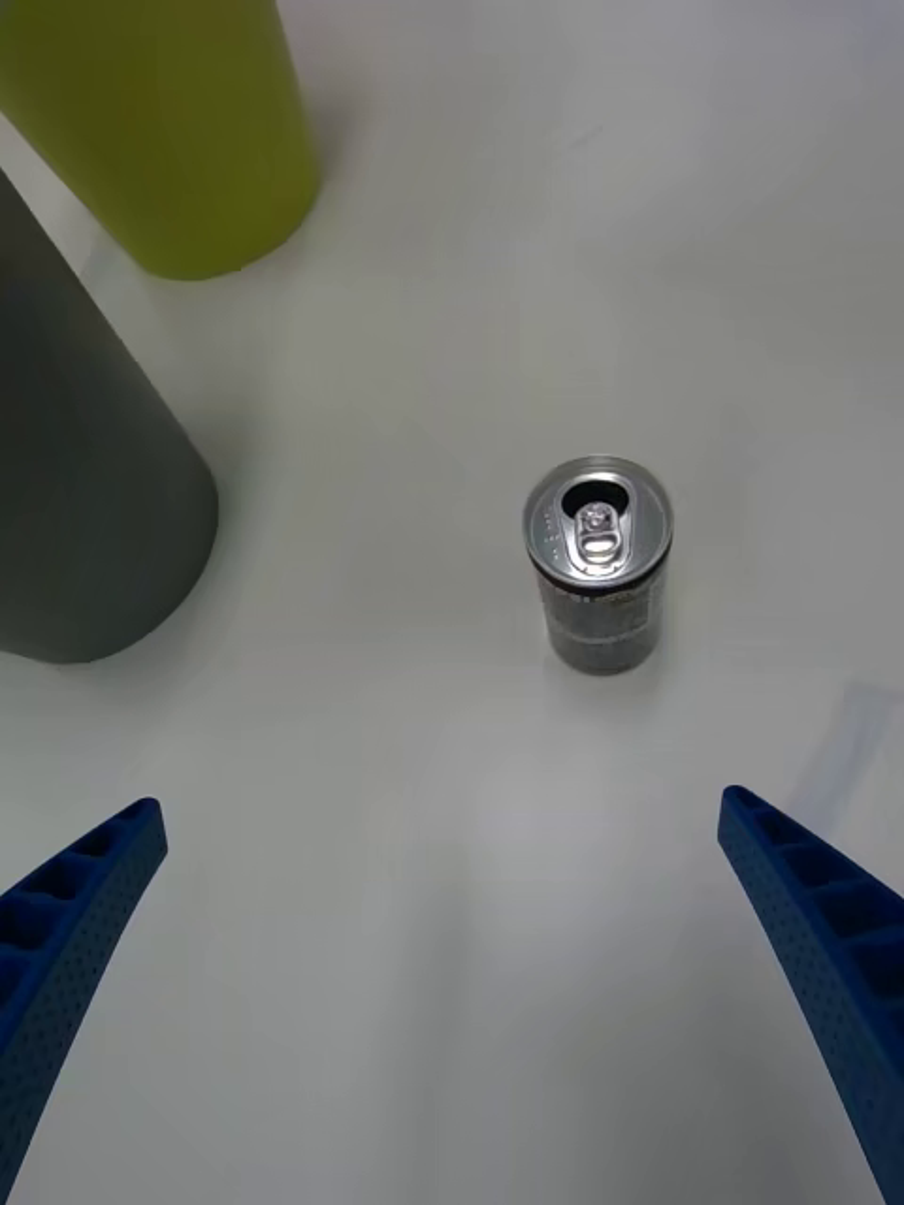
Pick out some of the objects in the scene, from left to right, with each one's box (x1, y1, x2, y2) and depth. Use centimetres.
- yellow-green cup: [0, 0, 318, 279]; 41.0 cm
- dark gray cup: [0, 173, 218, 663]; 32.7 cm
- silver soda can: [524, 456, 674, 674]; 25.8 cm

